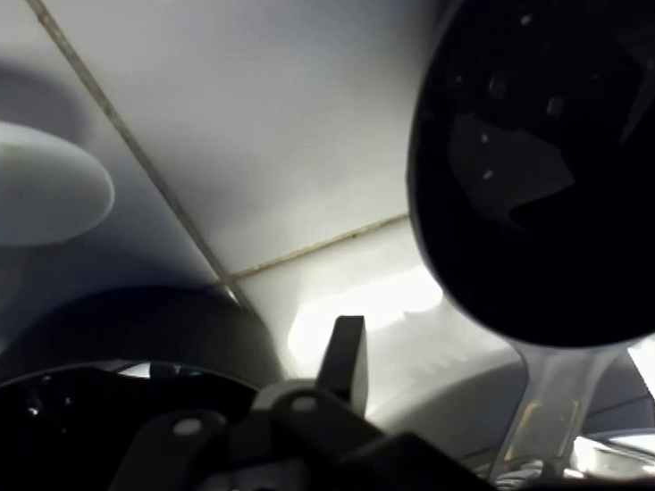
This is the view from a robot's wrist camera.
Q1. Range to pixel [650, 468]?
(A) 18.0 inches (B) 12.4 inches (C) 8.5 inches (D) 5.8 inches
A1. (C)

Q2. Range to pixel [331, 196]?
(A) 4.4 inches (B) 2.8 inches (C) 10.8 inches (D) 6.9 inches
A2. (D)

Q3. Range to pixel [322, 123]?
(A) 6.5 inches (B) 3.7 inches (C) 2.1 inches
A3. (A)

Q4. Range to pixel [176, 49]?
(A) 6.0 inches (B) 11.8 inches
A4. (A)

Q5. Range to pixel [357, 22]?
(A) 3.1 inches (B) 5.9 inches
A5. (B)

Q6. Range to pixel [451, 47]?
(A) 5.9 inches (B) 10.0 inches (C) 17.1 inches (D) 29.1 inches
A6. (A)

